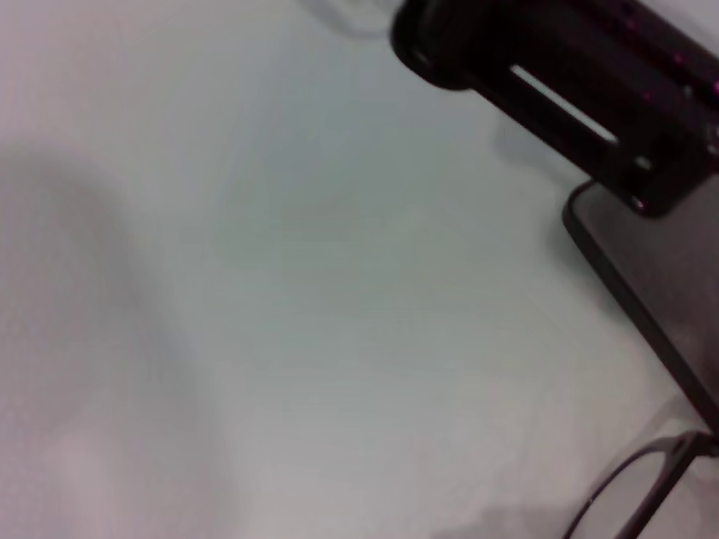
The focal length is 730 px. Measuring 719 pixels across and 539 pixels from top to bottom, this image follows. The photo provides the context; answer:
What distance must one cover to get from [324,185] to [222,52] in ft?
0.215

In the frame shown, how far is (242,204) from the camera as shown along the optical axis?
0.862 feet

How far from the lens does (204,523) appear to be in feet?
0.789

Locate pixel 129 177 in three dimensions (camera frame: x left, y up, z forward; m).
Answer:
(0.083, 0.034, 0.268)

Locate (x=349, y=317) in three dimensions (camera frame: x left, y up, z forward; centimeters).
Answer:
(0.3, -1.7, 25.3)

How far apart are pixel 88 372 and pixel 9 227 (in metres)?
0.061

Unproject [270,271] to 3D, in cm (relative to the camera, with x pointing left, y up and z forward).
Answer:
(3.1, -0.1, 25.7)

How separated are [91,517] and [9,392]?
0.169ft

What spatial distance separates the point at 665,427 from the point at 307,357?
0.395 feet

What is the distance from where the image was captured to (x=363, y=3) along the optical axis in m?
0.277

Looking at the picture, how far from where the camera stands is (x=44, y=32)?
28.3 cm

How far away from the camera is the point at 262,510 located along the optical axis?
0.241 meters

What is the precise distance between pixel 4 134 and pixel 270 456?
154mm

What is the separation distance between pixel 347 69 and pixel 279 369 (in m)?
0.113

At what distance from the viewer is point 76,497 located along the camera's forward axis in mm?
244

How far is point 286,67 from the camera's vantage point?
273 millimetres

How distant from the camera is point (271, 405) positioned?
248 millimetres

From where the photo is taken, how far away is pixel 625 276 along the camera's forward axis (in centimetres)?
24.2
